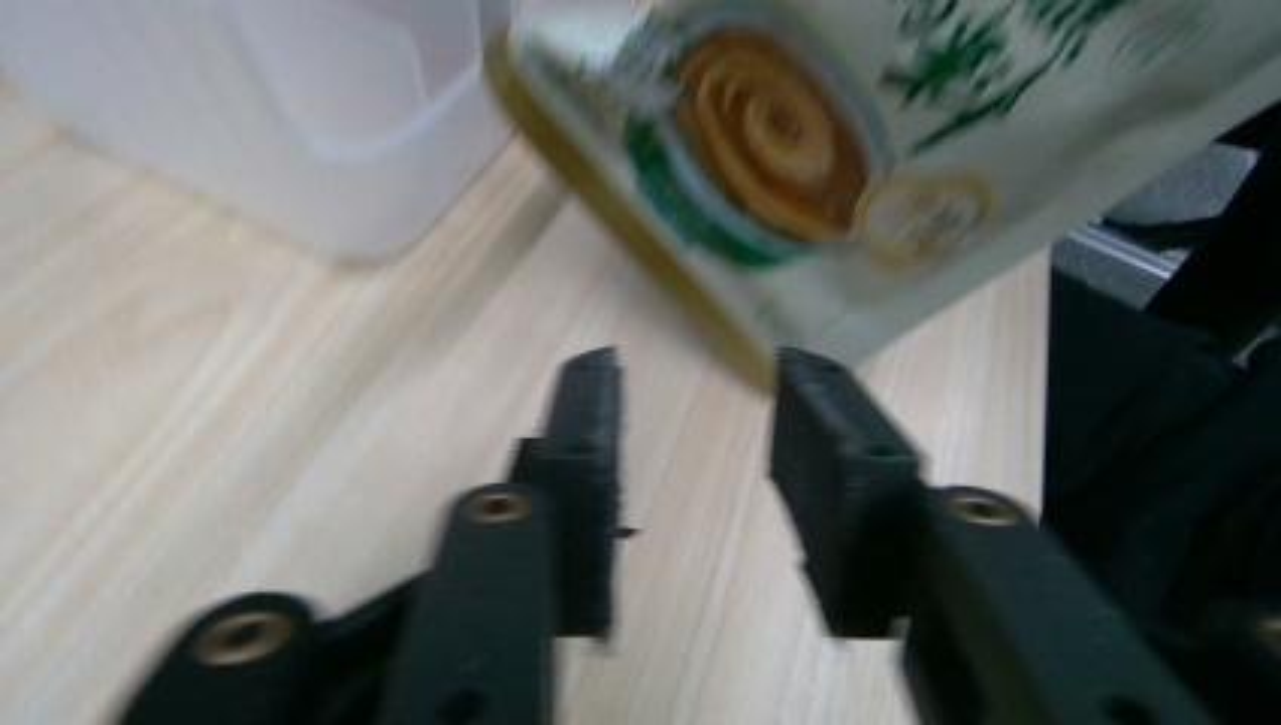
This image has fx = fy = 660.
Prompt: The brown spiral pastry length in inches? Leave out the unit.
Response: 2.1

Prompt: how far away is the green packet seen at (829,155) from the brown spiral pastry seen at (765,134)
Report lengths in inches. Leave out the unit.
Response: 0.6

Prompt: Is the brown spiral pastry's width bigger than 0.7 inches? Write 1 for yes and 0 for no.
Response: 1

